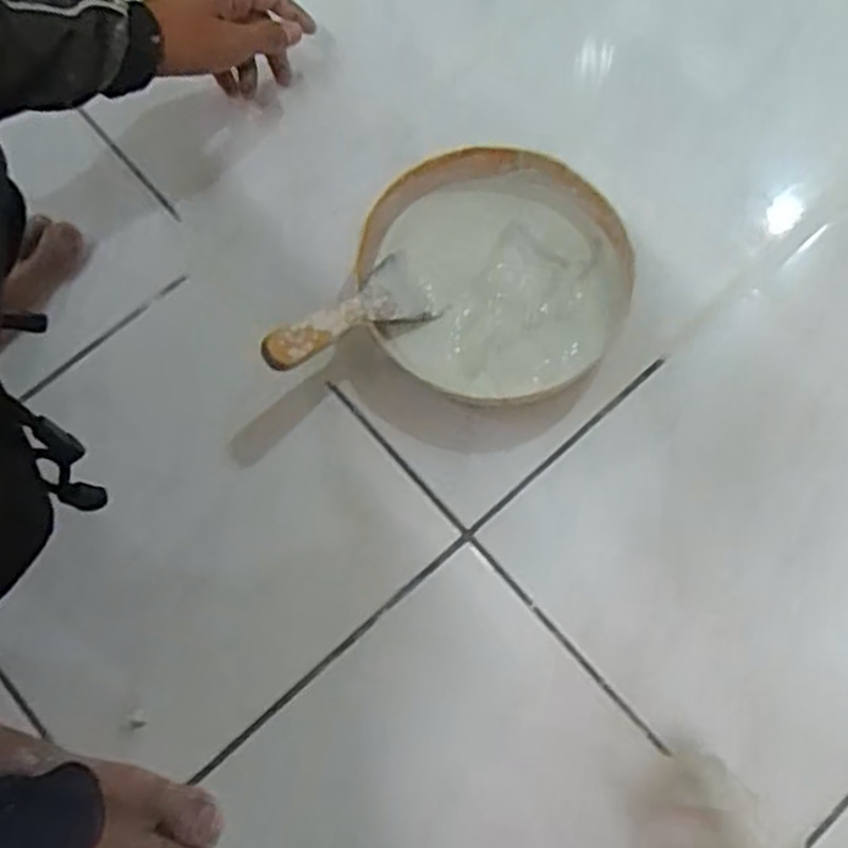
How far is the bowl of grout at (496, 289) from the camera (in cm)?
62.7
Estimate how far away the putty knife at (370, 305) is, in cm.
57.9
